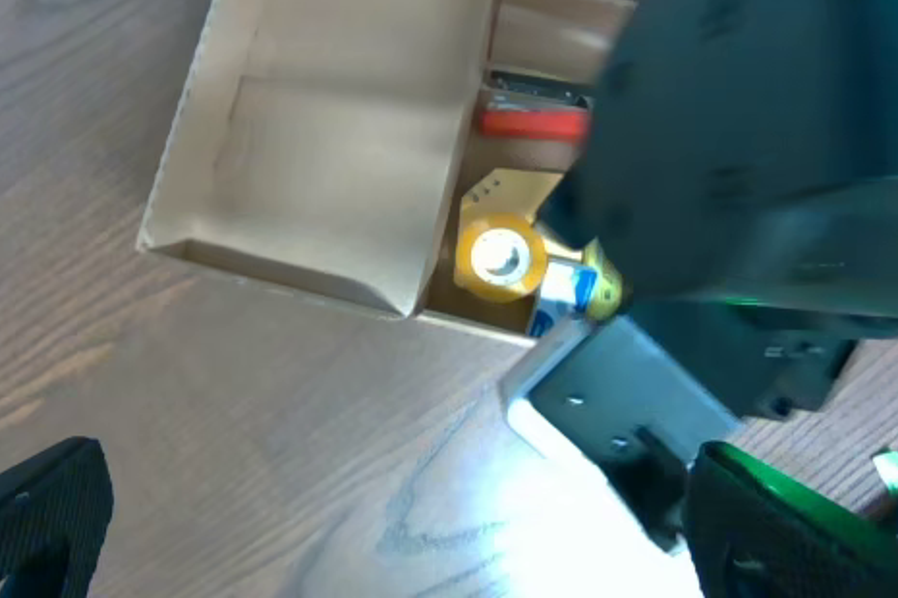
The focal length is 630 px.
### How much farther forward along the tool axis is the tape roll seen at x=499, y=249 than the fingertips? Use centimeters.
Around 28.5 centimeters to go.

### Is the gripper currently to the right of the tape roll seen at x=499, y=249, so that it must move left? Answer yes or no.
No.

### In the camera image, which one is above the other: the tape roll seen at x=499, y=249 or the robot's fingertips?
The tape roll seen at x=499, y=249 appears above the robot's fingertips in the camera image.

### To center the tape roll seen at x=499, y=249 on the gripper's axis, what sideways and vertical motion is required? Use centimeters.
Shift 6.8 centimeters right and 10.1 centimeters down.

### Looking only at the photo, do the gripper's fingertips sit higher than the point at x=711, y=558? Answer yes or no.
Yes.

